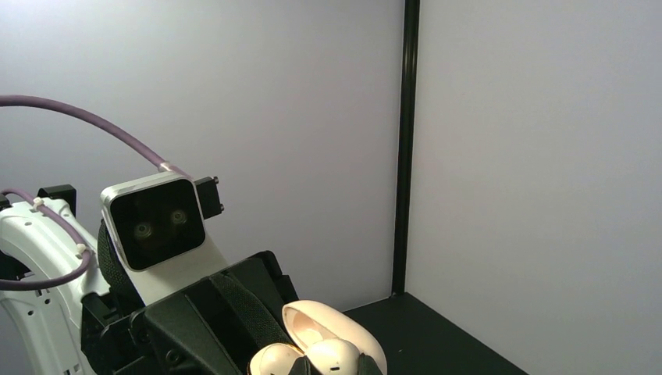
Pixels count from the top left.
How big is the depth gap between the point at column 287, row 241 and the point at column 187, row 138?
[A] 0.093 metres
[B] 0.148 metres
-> [B]
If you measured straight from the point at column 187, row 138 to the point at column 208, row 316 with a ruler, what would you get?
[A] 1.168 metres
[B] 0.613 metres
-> [B]
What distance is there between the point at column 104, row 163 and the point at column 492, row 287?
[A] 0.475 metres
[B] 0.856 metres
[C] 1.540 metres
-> [B]
